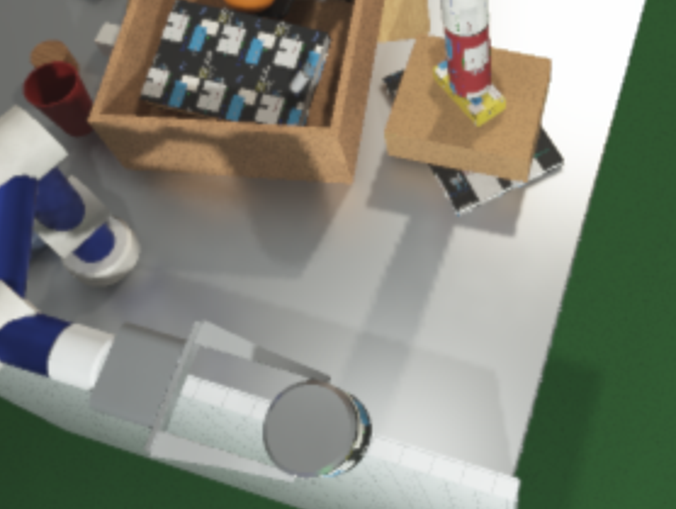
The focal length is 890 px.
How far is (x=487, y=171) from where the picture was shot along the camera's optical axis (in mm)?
1105

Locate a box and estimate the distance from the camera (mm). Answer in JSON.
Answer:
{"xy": [453, 132], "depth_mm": 1080}

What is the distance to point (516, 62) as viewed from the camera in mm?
1107

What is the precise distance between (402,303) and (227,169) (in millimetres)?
289

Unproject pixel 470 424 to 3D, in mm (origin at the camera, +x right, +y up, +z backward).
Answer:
(150, -189, -1009)

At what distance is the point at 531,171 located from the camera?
1106 mm

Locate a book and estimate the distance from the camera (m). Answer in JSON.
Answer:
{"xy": [234, 66], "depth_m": 1.146}

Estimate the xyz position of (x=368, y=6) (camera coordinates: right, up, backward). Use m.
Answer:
(0.039, 0.327, -1.152)

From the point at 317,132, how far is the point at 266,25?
0.190 metres

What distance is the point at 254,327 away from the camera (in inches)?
43.26

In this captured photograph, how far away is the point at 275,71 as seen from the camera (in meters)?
1.133

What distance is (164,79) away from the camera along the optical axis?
116.4 cm

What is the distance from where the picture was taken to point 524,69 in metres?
1.100

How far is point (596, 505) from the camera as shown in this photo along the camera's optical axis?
5.810ft
